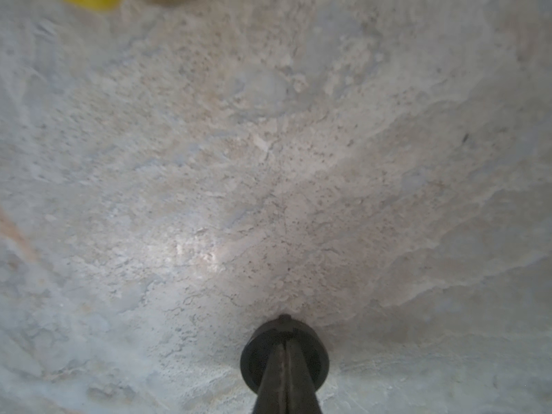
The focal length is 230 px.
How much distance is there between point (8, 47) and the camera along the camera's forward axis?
3.21 inches

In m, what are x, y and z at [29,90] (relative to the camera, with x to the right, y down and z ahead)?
(-0.083, -0.037, 0.084)

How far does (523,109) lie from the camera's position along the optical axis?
7.9cm

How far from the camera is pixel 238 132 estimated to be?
83 millimetres

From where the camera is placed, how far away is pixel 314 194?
0.285 ft

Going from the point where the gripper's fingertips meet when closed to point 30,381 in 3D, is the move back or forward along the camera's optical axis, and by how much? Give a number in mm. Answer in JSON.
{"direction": "forward", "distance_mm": 18}

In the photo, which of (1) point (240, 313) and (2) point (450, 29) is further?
(1) point (240, 313)

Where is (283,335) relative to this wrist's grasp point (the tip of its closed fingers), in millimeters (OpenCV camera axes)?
(-1, -5, 2)

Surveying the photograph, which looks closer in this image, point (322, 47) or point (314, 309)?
point (322, 47)

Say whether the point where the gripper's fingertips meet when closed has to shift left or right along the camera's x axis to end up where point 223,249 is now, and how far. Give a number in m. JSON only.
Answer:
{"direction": "left", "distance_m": 0.025}

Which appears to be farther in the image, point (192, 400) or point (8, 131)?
point (192, 400)

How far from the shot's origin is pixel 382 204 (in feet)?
0.284

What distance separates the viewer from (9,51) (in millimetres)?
82

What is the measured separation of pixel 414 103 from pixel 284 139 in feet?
0.150

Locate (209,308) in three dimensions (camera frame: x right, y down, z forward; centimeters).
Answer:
(-2.8, 4.1, 9.9)

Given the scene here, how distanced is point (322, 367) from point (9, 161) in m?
0.142

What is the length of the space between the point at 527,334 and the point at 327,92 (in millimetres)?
130

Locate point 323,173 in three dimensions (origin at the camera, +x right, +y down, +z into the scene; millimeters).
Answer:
(18, -11, 85)

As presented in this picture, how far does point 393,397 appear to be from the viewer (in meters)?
0.106

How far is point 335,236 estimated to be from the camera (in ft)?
0.295

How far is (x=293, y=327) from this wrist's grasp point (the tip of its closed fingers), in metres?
0.009

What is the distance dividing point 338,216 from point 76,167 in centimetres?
9.8

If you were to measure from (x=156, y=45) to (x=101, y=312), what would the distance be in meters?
0.100

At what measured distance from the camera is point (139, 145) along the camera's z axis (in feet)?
0.281

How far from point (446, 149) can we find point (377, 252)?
0.043 metres
